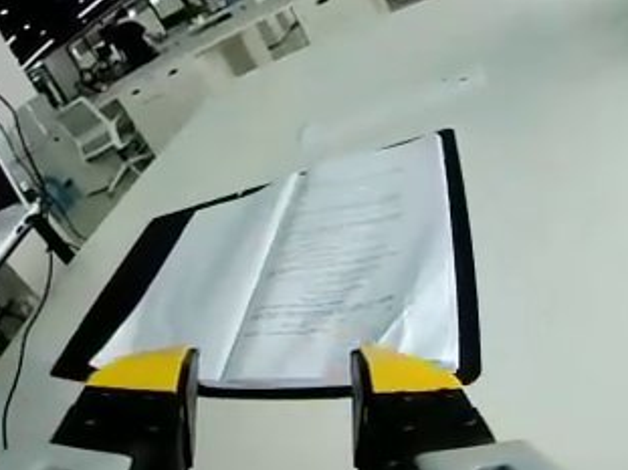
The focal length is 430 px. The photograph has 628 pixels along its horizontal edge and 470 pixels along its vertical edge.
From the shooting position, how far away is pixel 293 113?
2.498 ft

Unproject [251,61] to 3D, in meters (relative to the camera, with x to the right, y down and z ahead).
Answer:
(-0.506, -1.437, 3.299)

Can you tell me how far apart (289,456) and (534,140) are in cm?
36.4

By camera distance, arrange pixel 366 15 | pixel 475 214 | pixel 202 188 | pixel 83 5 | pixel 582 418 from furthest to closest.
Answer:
pixel 83 5
pixel 366 15
pixel 202 188
pixel 475 214
pixel 582 418

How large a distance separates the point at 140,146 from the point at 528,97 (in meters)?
3.335

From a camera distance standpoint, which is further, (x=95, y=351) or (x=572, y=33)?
(x=572, y=33)

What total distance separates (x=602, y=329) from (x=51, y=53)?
6.092 metres

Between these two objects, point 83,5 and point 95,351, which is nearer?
point 95,351

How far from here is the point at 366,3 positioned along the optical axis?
7.642 ft

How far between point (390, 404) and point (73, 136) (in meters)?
3.713

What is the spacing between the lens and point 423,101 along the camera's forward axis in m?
0.565

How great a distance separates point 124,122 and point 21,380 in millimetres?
3126

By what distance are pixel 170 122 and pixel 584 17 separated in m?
2.741

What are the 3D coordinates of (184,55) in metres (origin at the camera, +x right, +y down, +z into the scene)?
(-0.868, -1.211, 2.607)

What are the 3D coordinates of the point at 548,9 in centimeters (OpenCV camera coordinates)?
(44.1, -38.3, 60.8)

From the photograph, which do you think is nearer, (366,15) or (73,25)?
(366,15)

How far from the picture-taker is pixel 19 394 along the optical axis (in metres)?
0.440

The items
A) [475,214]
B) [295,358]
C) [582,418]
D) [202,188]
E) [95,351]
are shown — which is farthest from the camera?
[202,188]

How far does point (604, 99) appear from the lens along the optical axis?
37.2cm

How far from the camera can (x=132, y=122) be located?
315.9cm

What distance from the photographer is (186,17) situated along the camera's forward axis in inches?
195.38

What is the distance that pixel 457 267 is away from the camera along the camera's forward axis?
32.5 cm

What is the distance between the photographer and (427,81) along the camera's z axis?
607mm
